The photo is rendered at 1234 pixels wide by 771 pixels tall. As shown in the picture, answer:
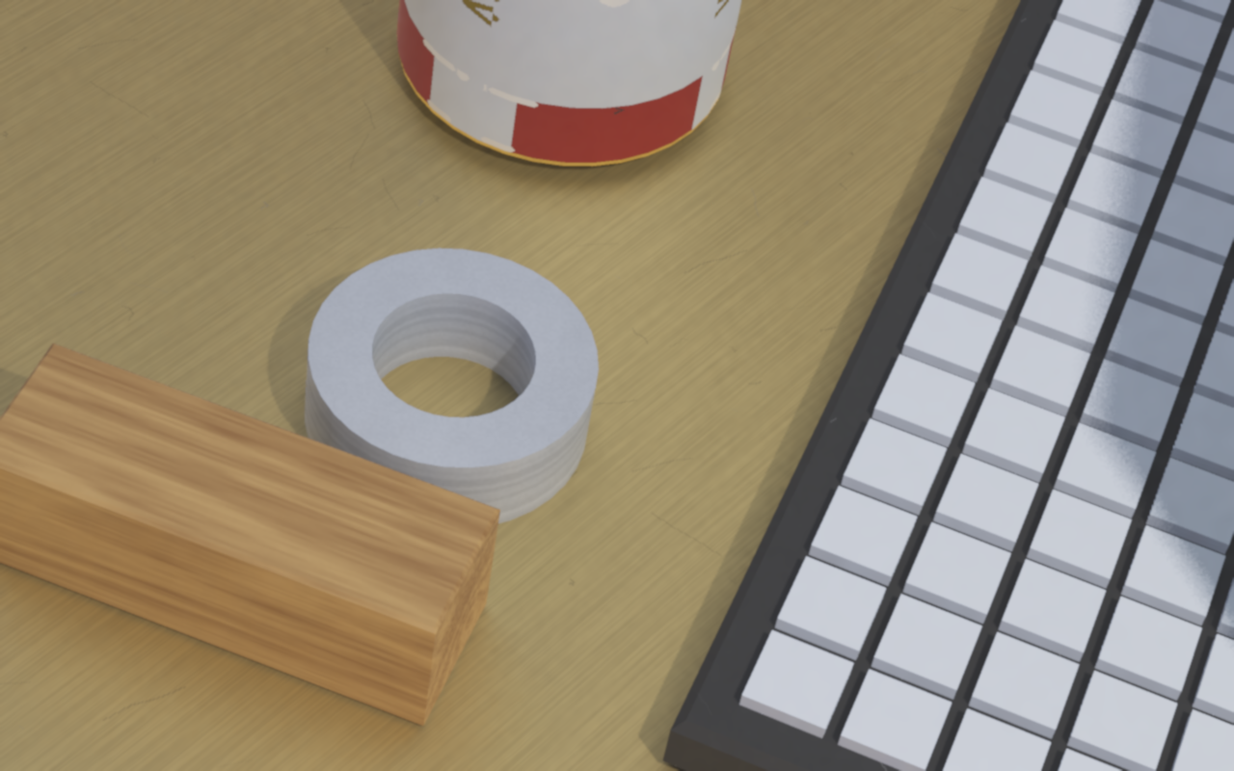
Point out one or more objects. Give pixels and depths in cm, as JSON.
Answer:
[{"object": "block", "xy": [241, 532], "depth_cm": 49.2}]

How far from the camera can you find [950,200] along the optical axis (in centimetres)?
59.2

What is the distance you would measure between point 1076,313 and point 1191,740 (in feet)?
0.341

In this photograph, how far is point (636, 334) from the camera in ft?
1.886

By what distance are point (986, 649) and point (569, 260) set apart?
0.425ft

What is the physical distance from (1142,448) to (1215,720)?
0.210 feet

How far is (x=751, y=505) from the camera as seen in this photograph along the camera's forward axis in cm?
54.9

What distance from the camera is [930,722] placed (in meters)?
0.500

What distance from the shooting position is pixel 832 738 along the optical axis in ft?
1.635

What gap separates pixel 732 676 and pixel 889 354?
3.49 inches

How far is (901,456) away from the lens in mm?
540

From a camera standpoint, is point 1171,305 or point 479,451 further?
point 1171,305

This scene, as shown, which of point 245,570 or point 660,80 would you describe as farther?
point 660,80

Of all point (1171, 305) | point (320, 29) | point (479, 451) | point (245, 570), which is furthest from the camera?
point (320, 29)

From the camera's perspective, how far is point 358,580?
1.601ft

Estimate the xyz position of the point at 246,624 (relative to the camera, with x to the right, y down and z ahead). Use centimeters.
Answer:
(-6.7, 4.3, 50.2)

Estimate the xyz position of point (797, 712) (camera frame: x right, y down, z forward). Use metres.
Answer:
(0.032, 0.059, 0.497)

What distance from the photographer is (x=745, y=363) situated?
573 millimetres
